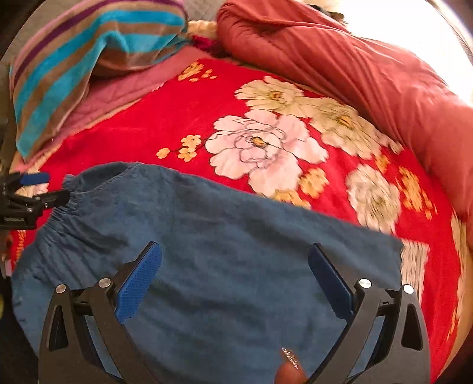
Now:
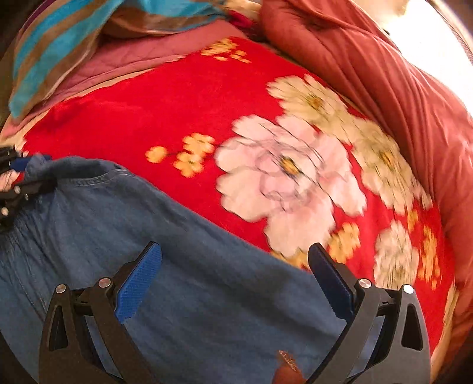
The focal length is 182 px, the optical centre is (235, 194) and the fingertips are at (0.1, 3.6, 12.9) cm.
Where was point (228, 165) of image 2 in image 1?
[215, 149]
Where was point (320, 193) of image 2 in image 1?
[285, 153]
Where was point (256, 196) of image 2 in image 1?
[237, 163]
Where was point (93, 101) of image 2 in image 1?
[101, 129]
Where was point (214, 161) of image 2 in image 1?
[205, 149]
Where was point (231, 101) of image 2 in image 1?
[208, 109]
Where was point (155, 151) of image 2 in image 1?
[161, 151]
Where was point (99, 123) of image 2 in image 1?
[112, 143]
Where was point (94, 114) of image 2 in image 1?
[105, 138]
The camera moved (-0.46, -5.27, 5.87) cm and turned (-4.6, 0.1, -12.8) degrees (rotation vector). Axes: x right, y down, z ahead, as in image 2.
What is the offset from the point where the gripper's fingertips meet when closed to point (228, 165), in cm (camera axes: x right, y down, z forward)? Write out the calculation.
In image 1: (215, 149)
Lens distortion: small
With the camera's turn undone = (215, 149) rotated by (4.6, -0.1, 12.8) degrees = (227, 130)
Shift in y = 130 - 165 = -35 px
Pixels from centre = 130 - 194 = -64 px
Depth = (focal length * move down - pixels from centre * move ahead) / shift = (182 * (-5.27) - (-64) * 5.87) / (-35) = (-959.14 - (-375.68)) / (-35) = -583.46 / (-35) = 16.7 cm
Right of the camera = (x - centre x) * depth / focal length = (228 - 235) * 16.7 / 182 = -0.6 cm
Down from the camera = (y - centre y) * depth / focal length = (165 - 194) * 16.7 / 182 = -2.7 cm
From the fingertips = (right, down, depth) - fingertips = (-0.6, -2.7, 16.7) - (0.1, 3.6, 12.9) = (-0.7, -6.3, 3.8) cm
Between the fingers? no
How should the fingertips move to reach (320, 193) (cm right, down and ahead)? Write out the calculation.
In image 1: (285, 153)
Lens distortion: small
With the camera's turn undone = (285, 153) rotated by (4.6, -0.1, 12.8) degrees = (295, 150)
Shift in y = 150 - 193 = -43 px
Pixels from centre = 150 - 194 = -44 px
Depth = (focal length * move down - pixels from centre * move ahead) / shift = (182 * (-5.27) - (-44) * 5.87) / (-43) = (-959.14 - (-258.28)) / (-43) = -700.86 / (-43) = 16.3 cm
Right of the camera: about 8.3 cm
Down from the camera: about 0.0 cm
From the fingertips = (right, down, depth) - fingertips = (8.3, 0.0, 16.3) - (0.1, 3.6, 12.9) = (8.2, -3.6, 3.4) cm
Between the fingers? no
